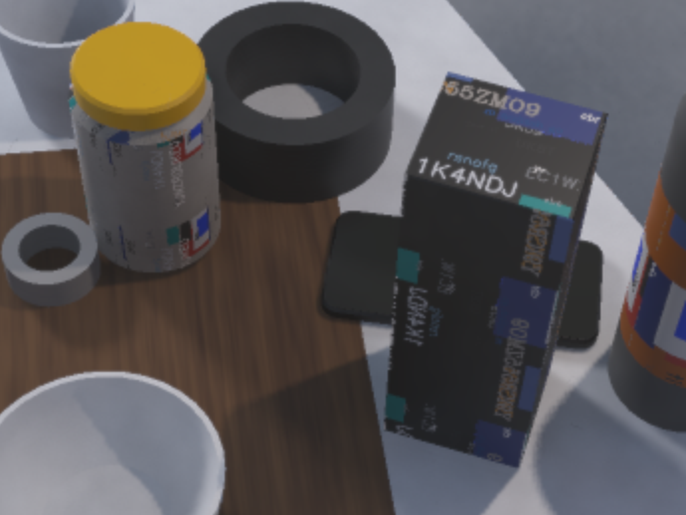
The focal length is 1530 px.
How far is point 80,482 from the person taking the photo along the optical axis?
0.751 m

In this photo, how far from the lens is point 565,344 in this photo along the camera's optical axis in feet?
2.661

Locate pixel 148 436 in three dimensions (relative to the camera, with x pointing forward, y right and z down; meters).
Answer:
(0.753, -0.095, 0.087)

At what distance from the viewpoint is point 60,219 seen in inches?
32.98

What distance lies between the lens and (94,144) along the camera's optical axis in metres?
0.767

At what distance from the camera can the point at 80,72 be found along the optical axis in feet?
2.490

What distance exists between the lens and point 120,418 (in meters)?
0.753

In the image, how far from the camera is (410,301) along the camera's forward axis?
2.268 ft

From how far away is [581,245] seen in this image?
33.45 inches

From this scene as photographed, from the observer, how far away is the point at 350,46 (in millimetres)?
888
